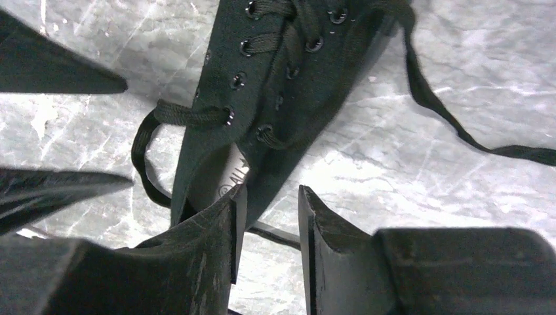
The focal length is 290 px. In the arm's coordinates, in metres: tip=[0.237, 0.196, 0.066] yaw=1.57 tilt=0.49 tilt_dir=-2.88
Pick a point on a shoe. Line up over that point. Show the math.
Shoe: pixel (290, 46)
Going straight down, the gripper lands at: (277, 176)
Error right in the image: about 0.009 m
Error up in the image: about 0.071 m
Image right, in the arm's axes = (cos(yaw), sin(yaw)) = (cos(1.57), sin(1.57)) = (0.001, 1.000)
Image up, in the arm's axes = (-sin(yaw), cos(yaw)) = (-1.000, 0.001)
Move = error right * image right + error up * image up = 0.009 * (0.001, 1.000) + 0.071 * (-1.000, 0.001) = (-0.071, 0.009) m
Goal = tip + move = (0.237, 0.196) + (-0.071, 0.009) = (0.166, 0.205) m
Distance to move = sqrt((-0.071)^2 + 0.009^2) = 0.072 m
Lined up to begin with (within 0.02 m)? 0.072 >= 0.02, so no
